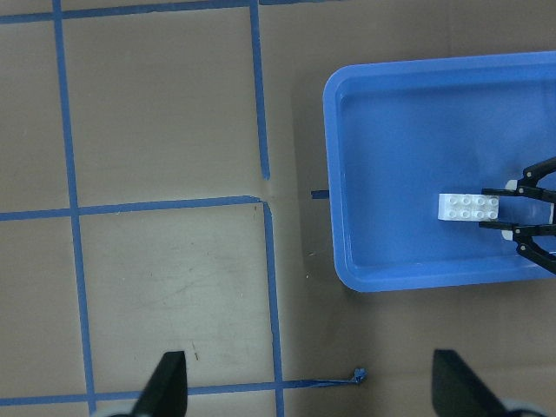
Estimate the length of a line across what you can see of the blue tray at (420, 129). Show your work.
Physical size ≈ 26.3 cm
Opposite edges: (438, 59), (453, 284)
Size in the image = √((453 - 438)² + (284 - 59)²) = 225 px
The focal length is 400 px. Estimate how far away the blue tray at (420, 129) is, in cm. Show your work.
Depth = focal length · physical size / size in the image = 400 · 26.3 / 225 = 46.8 cm
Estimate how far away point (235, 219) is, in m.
0.505
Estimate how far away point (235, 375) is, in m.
0.515
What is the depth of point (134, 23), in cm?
49.4
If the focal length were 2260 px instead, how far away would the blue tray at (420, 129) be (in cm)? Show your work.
Depth = focal length · physical size / size in the image = 2260 · 26.3 / 225 = 264.2 cm
